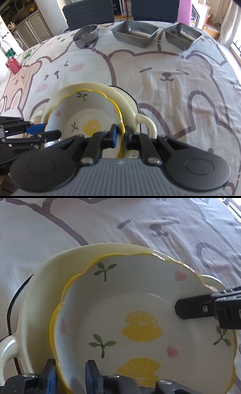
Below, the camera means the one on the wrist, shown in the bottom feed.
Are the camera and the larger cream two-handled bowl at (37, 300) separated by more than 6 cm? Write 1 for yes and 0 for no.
1

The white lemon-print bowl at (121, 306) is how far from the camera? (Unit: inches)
7.8

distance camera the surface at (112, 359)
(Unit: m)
0.183

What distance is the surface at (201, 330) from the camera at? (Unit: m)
0.200

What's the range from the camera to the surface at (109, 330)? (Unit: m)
0.190

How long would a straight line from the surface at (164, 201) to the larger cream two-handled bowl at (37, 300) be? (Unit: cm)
36.1

